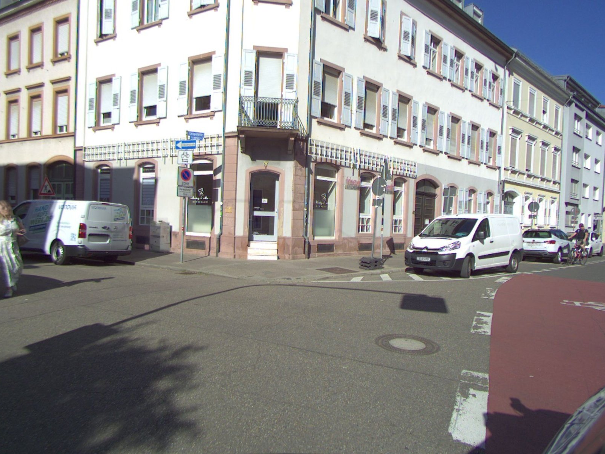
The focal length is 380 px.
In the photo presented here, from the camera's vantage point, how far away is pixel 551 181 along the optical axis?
30348mm

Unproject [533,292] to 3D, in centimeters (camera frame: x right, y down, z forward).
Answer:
(513, 139, 857)

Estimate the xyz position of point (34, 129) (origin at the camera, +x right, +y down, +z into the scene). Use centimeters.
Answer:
(-1405, -490, 1907)

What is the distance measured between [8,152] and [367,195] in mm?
19379

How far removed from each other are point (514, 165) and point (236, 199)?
2063cm

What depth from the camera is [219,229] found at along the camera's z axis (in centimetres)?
1345

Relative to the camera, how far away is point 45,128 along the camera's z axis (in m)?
18.3

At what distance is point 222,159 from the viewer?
13.3 m

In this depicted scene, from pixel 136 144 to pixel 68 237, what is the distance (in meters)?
5.86

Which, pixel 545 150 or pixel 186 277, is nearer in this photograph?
pixel 186 277

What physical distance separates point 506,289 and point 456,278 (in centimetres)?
178

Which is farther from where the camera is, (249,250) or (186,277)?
(249,250)

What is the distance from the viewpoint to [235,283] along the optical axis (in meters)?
8.68

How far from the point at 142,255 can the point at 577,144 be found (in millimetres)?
37253

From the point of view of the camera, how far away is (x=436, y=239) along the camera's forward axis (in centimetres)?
1131

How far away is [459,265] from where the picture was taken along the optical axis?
10.7 meters

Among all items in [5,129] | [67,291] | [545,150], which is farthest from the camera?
[545,150]

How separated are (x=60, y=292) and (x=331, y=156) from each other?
394 inches

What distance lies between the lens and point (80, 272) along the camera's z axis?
9221mm

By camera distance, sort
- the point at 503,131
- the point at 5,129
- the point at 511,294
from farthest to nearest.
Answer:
the point at 503,131, the point at 5,129, the point at 511,294

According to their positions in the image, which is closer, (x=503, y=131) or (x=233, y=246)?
(x=233, y=246)

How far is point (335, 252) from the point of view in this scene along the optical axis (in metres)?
14.8

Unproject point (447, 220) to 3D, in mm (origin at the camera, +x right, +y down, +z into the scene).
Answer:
(5022, -227, 13204)
